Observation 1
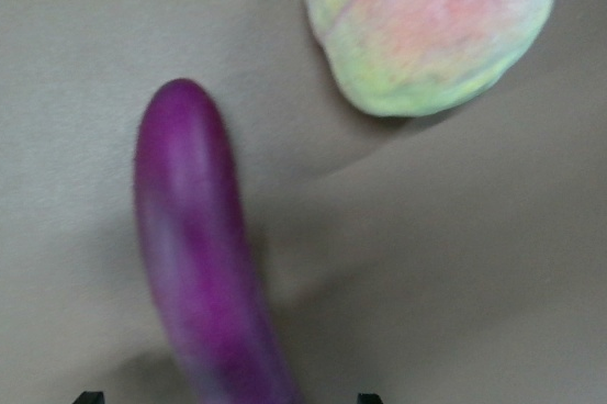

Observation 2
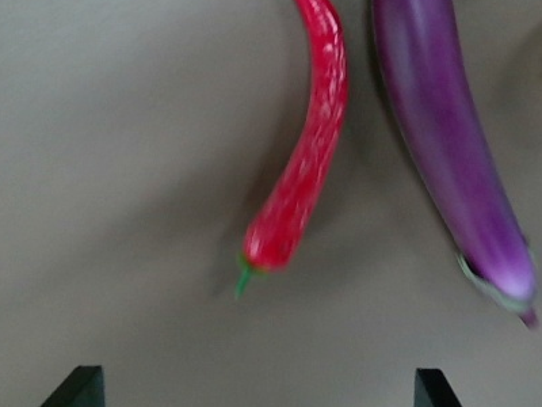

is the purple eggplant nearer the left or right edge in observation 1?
left
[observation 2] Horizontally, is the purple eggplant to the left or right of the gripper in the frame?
right
